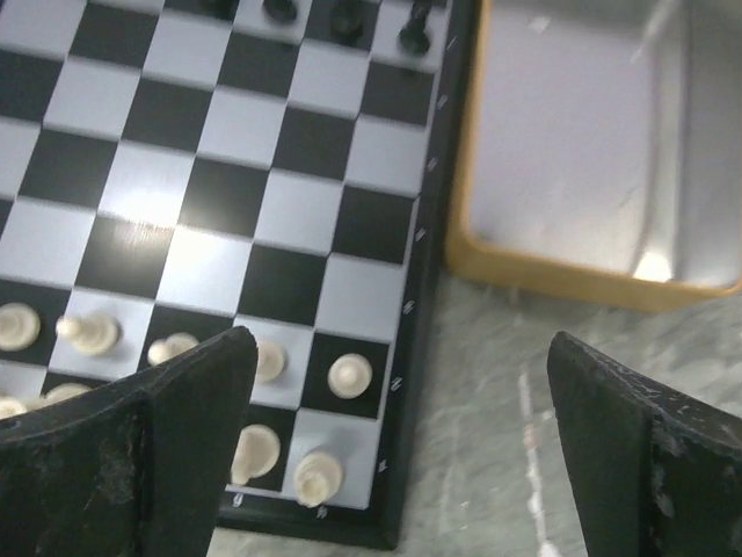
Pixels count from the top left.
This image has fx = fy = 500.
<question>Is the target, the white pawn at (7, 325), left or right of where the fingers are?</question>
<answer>Left.</answer>
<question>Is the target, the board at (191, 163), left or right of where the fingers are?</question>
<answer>Left.</answer>
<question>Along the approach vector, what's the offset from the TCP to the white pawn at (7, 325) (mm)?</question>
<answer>19 millimeters.</answer>
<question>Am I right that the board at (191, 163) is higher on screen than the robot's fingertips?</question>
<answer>Yes.</answer>
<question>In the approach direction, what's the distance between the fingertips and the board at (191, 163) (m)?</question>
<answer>0.09 meters.</answer>
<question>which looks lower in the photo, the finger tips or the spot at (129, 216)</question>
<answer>The finger tips.</answer>
